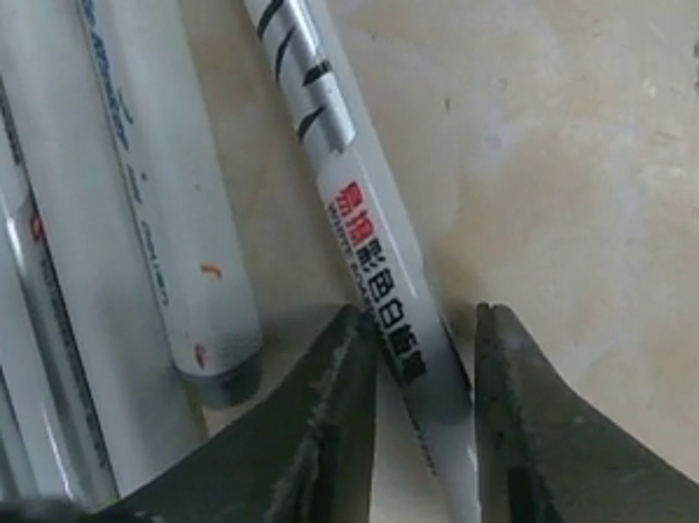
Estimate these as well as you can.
The distance between the camera and point [529, 211] comes out to 148 mm.
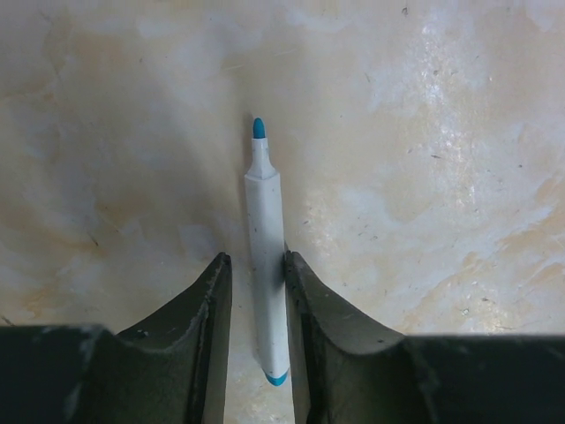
The distance between the camera and point [351, 249] comes out to 155 mm.
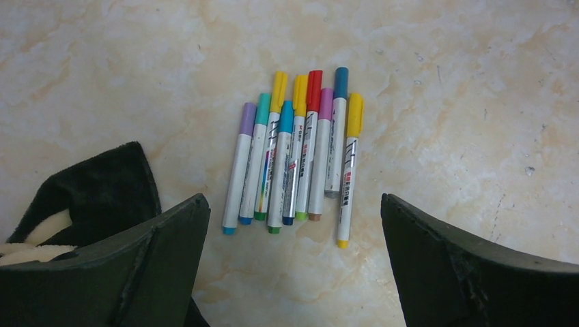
The distance between the camera and point [171, 190] comes out to 279 mm.
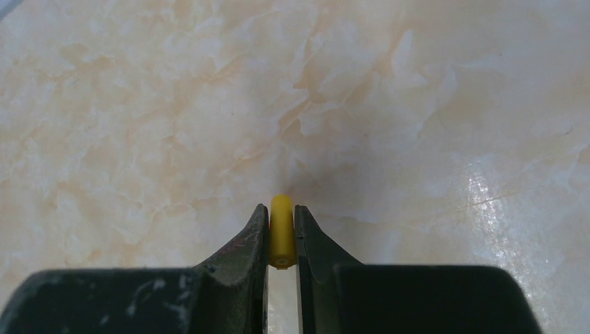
The distance between the camera and point [259, 53] comes out to 166 mm.
